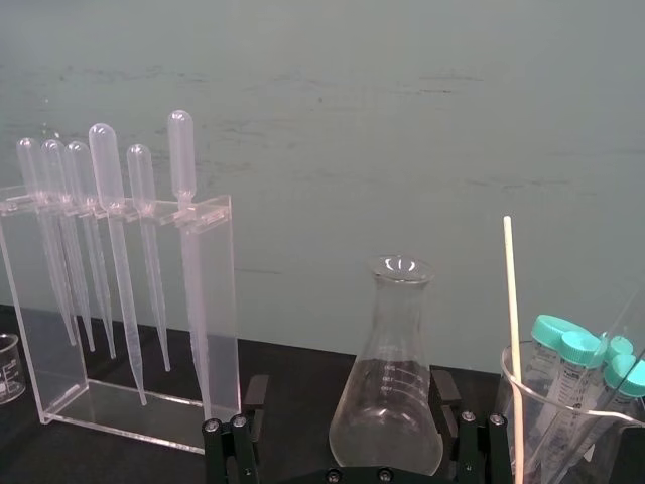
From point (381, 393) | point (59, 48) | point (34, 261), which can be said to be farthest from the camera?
point (59, 48)

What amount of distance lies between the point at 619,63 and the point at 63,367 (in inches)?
27.86

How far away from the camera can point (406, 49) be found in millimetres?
555

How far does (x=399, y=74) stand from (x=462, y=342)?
44.3 centimetres

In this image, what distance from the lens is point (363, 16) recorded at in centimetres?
55.5

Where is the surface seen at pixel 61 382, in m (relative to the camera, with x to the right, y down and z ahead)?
(-0.220, 0.112, 0.327)

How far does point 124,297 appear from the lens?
271mm

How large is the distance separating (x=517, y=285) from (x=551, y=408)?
423 mm

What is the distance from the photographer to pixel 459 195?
0.599 metres

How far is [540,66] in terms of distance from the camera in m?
0.526

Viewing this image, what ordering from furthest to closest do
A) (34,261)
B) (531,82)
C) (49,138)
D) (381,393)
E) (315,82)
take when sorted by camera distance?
(49,138)
(315,82)
(531,82)
(34,261)
(381,393)

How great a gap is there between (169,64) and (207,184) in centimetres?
19.8

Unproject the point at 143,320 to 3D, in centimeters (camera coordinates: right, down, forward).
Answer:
(-33.4, 13.1, 72.2)

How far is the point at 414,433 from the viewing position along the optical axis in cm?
26.9

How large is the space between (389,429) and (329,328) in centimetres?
45.1

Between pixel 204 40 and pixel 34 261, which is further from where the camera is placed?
pixel 204 40

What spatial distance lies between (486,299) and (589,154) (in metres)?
0.257

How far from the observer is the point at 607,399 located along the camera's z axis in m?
0.218

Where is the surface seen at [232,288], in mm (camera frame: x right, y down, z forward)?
(-67, 29, 285)

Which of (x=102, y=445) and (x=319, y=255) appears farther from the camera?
(x=319, y=255)

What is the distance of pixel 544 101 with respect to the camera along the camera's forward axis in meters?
0.537

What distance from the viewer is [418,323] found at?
259 millimetres

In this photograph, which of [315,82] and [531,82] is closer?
[531,82]
